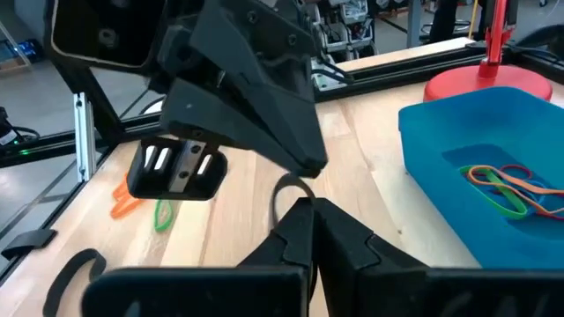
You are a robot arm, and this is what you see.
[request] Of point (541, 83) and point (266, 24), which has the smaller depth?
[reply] point (266, 24)
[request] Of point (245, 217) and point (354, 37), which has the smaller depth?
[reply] point (245, 217)
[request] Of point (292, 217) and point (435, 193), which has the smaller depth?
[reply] point (292, 217)
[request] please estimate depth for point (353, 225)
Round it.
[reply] 3 inches
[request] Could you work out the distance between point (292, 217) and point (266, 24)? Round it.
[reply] 4 inches
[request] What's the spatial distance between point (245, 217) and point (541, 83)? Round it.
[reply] 16 inches
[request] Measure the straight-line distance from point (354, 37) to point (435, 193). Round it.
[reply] 76 inches
